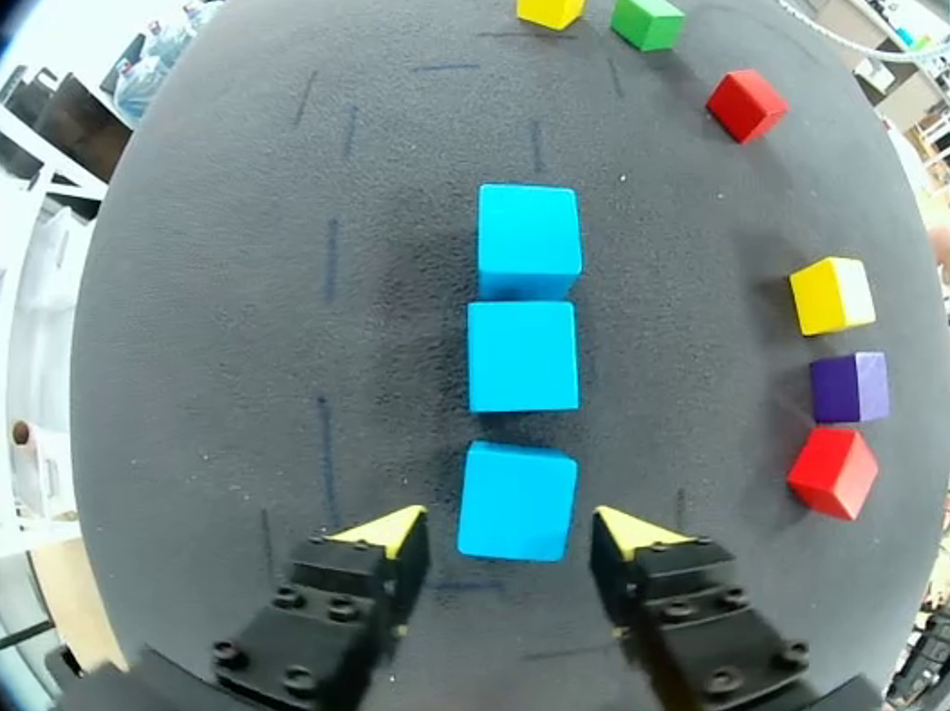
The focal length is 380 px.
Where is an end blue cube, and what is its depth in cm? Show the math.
Position in the image: (519, 498)
Endpoints: (460, 498), (574, 508)
Size in pixels = √((574 − 460)² + (508 − 498)²) = 114 px
Physical size ≈ 3.1 cm
Depth = focal length × physical size ÷ size in pixels = 380 × 3.1 ÷ 114 = 10.3 cm
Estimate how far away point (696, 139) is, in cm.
14.9
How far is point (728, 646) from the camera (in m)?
0.046
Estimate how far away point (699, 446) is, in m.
0.133
